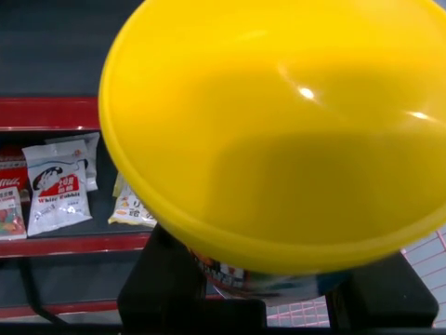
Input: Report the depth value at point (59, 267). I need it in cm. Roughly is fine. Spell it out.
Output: One hundred six centimetres
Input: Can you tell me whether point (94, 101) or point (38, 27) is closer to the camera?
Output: Point (94, 101)
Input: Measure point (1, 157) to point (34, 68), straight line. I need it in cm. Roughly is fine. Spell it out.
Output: Fifty-three centimetres
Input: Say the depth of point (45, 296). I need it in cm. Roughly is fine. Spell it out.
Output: One hundred two centimetres
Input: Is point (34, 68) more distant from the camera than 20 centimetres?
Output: Yes
